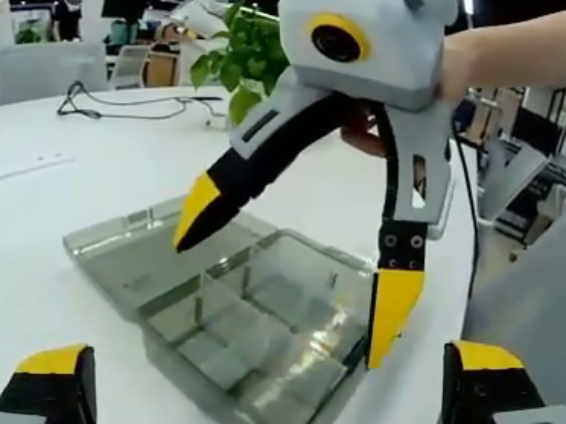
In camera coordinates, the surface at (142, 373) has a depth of 0.18 m.
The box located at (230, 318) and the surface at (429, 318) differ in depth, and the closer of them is the box located at (230, 318).
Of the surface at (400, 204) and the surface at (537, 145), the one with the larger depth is the surface at (537, 145).
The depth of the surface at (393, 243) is 0.14 m.
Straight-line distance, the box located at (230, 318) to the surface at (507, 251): 2.82 m.
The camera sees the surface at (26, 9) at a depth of 3.38 m.
